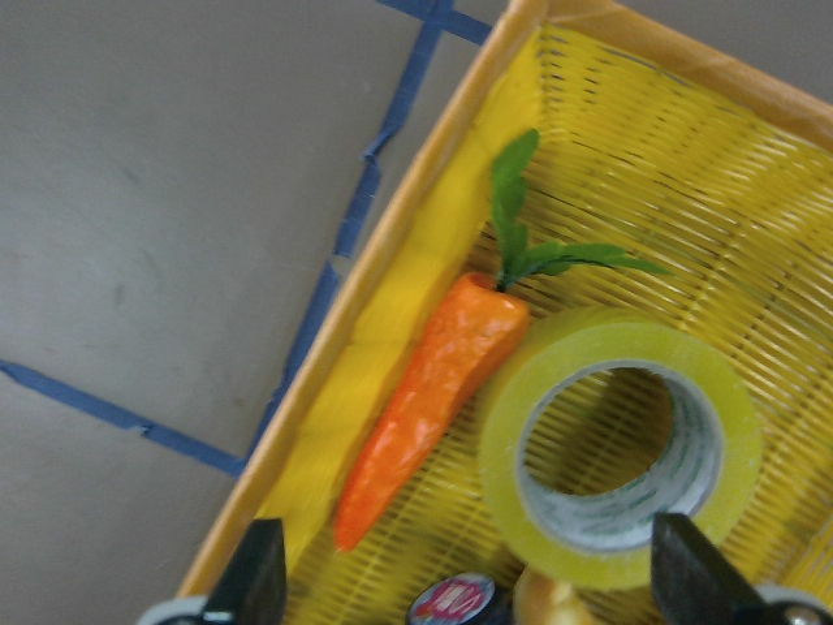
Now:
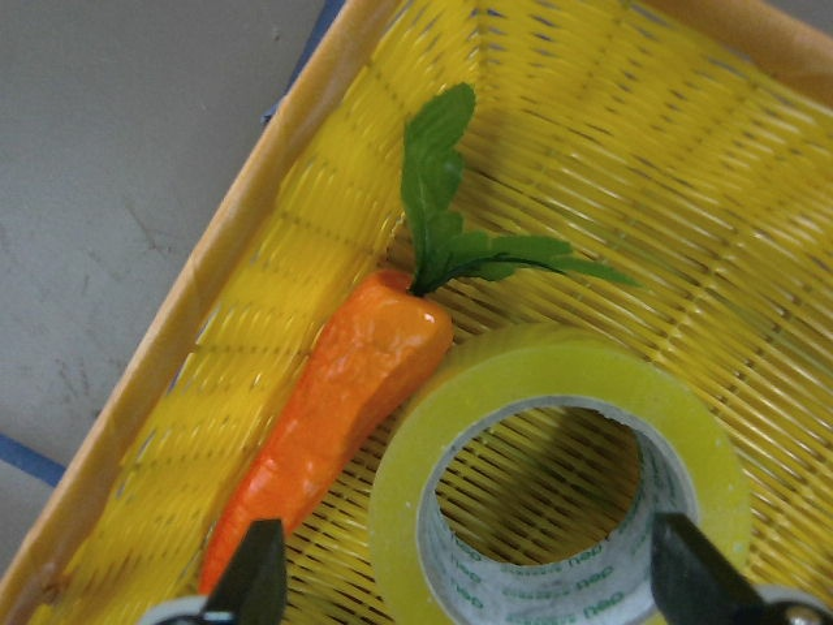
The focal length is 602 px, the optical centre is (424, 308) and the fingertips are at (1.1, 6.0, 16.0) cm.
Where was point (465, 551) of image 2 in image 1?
[540, 487]
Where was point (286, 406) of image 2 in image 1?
[403, 383]
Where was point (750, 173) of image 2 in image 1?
[749, 183]
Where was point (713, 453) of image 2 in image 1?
[732, 394]
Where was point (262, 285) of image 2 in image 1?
[392, 294]
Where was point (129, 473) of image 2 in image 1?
[301, 441]
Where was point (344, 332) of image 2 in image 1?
[449, 323]
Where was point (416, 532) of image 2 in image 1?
[515, 468]
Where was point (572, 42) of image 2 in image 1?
[615, 95]
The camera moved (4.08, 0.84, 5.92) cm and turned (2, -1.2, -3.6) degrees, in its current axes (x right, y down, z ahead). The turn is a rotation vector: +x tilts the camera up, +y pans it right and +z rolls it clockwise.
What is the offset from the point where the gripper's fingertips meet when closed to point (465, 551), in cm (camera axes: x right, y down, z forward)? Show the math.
Match in image 1: (540, 487)
Lens distortion: small
Without the rotation = (540, 487) rotated by (-2, 1.2, 3.6) degrees = (542, 518)
Disparity in x = 542 - 465 = 77 px
Pixels from centre = 542 - 424 = 118 px
Depth = (focal length × move right - pixels from centre × move ahead) / disparity = (602 × 4.08 - 118 × 5.92) / 77 = (2456.16 - 698.56) / 77 = 1757.6 / 77 = 22.8 cm
Right of the camera = (x - centre x) × depth / focal length = (465 - 424) × 22.8 / 602 = 1.6 cm
Down from the camera = (y - centre y) × depth / focal length = (551 - 308) × 22.8 / 602 = 9.2 cm
Offset = (right, down, depth) - fingertips = (1.6, 9.2, 22.8) - (1.1, 6.0, 16.0) = (0.5, 3.2, 6.8) cm
If I closed now, would that point be between the fingertips? no
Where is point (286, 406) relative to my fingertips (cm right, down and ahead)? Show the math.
Match in image 1: (403, 383)
Lens distortion: small
Without the rotation = (403, 383) rotated by (-2, 1.2, 3.6) degrees = (410, 403)
Disparity in x = 410 - 286 = 124 px
Pixels from centre = 410 - 424 = -14 px
Depth = (focal length × move right - pixels from centre × move ahead) / disparity = (602 × 4.08 - (-14) × 5.92) / 124 = (2456.16 - (-82.88)) / 124 = 2539.04 / 124 = 20.5 cm
Right of the camera = (x - centre x) × depth / focal length = (286 - 424) × 20.5 / 602 = -4.7 cm
Down from the camera = (y - centre y) × depth / focal length = (406 - 308) × 20.5 / 602 = 3.3 cm
Offset = (right, down, depth) - fingertips = (-4.7, 3.3, 20.5) - (1.1, 6.0, 16.0) = (-5.8, -2.7, 4.5) cm
If I closed now, would that point be between the fingertips? no
